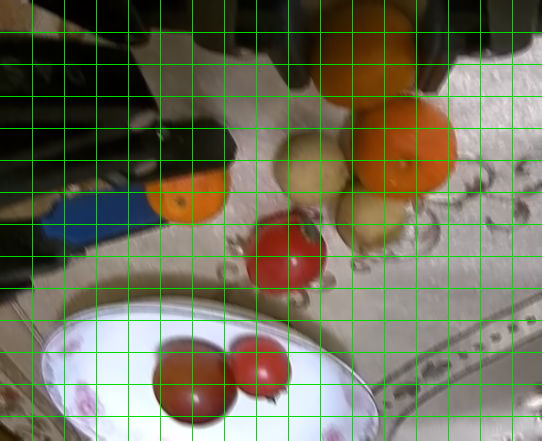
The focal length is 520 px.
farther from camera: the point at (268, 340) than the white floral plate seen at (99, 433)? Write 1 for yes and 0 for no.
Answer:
0
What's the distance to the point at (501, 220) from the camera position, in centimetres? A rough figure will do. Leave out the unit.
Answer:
19
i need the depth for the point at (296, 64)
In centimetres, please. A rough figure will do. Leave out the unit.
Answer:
13
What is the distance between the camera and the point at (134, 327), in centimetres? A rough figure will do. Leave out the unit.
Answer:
25
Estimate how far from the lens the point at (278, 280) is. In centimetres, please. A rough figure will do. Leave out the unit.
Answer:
20
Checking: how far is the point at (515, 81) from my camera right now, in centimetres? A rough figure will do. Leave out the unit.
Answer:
15
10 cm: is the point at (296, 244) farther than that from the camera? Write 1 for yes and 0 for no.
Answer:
1
